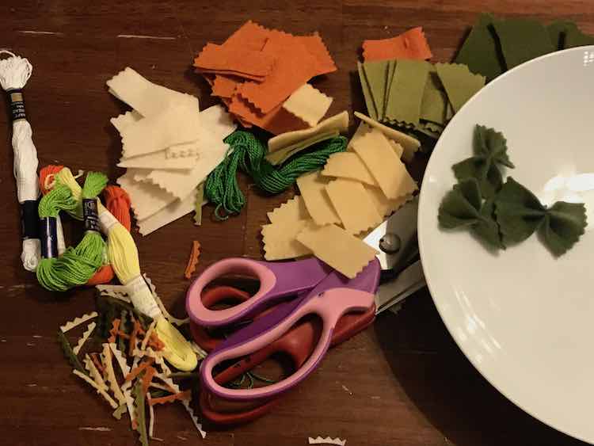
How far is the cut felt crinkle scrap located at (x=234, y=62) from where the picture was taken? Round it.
About 0.64 meters.
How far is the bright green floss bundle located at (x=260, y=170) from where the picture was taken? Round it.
About 0.62 meters.
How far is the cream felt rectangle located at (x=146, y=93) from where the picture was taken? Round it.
About 0.65 meters.
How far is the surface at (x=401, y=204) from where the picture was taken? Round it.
About 0.61 meters.
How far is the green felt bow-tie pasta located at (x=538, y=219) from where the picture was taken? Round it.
About 0.59 meters.
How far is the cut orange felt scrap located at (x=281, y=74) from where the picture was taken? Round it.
About 0.64 meters.
